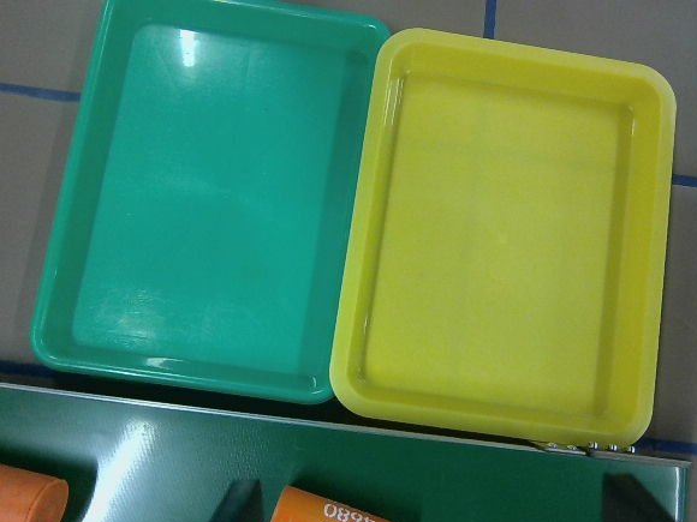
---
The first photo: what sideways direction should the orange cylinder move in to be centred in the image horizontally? right
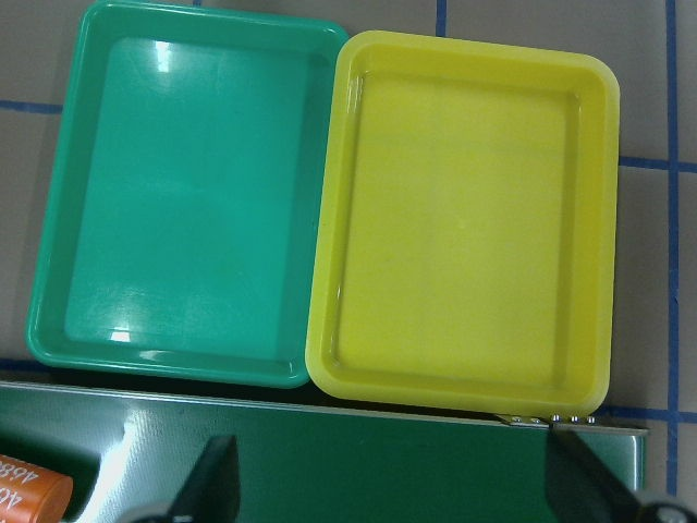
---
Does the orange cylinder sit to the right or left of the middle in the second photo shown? left
